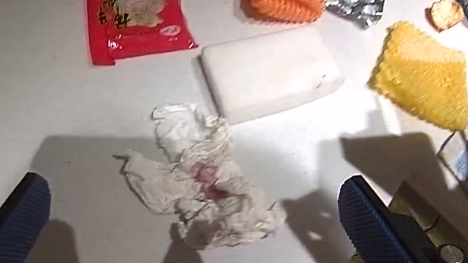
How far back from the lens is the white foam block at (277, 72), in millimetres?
258 mm

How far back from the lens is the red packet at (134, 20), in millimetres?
304 mm

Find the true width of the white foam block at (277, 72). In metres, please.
0.061 m

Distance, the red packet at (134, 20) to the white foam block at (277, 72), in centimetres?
13.2 cm

